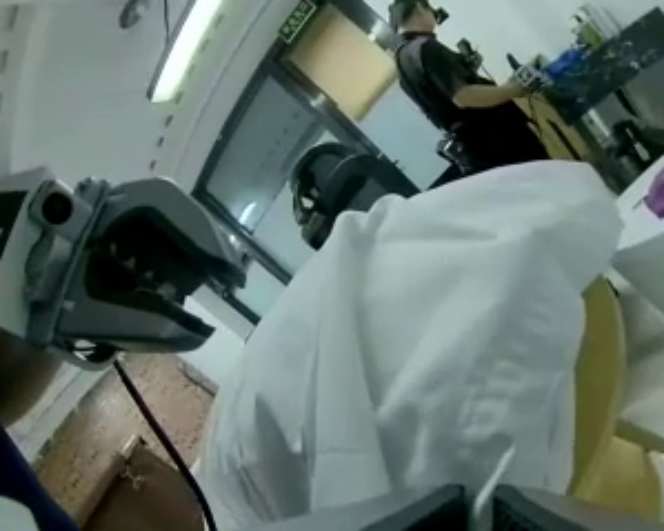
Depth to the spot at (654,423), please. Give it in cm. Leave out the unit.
54.9
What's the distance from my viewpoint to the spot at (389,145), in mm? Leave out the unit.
2869
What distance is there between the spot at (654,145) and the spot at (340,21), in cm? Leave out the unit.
254.6
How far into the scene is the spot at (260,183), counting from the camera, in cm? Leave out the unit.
360.9
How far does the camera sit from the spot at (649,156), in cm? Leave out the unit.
87.9
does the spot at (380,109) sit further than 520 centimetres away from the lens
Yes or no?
No
